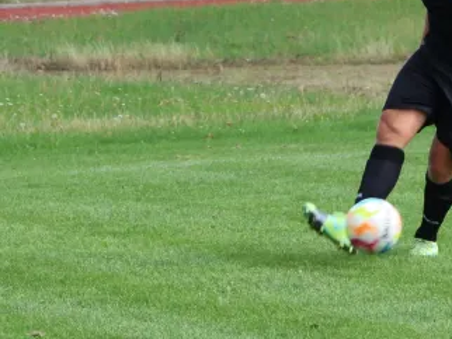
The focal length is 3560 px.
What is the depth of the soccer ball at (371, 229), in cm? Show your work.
Endpoints: (346, 225), (402, 225)
Physical size ≈ 27.6 cm
Apparent size = 402 - 346 = 56 px
Depth = focal length · physical size / apparent size = 3560 · 27.6 / 56 = 1754.6 cm
